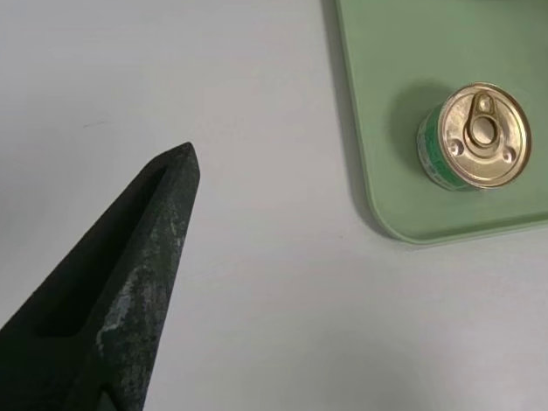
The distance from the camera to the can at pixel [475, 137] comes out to 32.4 cm.
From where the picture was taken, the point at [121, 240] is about 9.6 cm away.
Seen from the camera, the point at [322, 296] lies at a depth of 33.6 cm.
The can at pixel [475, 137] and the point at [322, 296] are 13.2 cm apart.
